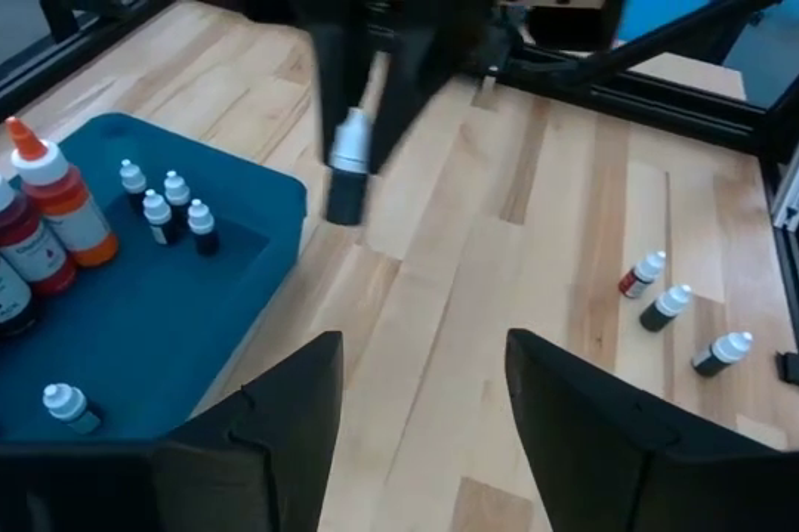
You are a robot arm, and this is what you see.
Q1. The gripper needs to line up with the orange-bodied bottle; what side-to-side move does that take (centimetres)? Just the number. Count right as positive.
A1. -22.0

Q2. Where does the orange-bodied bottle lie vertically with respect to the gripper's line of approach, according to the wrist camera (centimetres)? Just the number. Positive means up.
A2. +0.3

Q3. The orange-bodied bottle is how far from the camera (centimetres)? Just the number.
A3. 30.0

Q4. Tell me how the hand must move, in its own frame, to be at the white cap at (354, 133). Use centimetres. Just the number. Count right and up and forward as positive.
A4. (-2.3, +4.1, +10.8)

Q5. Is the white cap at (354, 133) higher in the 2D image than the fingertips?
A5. yes

